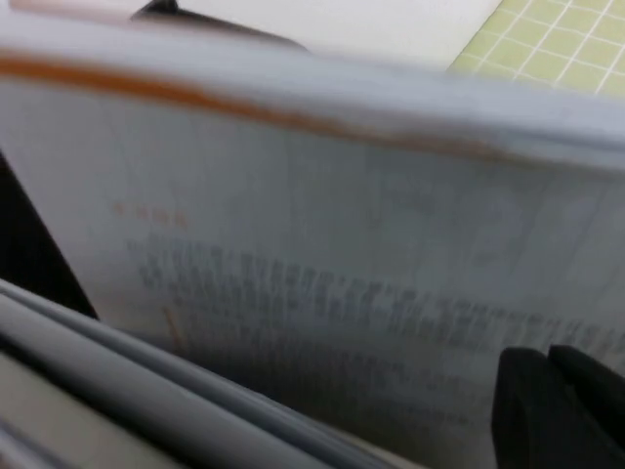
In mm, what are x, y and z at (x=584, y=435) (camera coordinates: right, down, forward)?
(37, 27, 82)

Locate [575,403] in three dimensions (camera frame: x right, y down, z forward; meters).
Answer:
(0.039, 0.024, 0.091)

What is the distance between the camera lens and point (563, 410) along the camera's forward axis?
0.088m

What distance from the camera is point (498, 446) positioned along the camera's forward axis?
4.42 inches

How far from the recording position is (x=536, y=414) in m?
0.088

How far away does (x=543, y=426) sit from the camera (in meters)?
0.084

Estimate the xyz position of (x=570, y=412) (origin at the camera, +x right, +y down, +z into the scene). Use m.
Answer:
(0.037, 0.025, 0.087)

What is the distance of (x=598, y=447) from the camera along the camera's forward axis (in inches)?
3.10

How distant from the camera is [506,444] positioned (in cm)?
10.7

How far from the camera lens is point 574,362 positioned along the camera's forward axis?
10.5cm

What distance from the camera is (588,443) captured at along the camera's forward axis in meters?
0.080

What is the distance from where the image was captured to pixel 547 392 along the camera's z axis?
0.307 ft
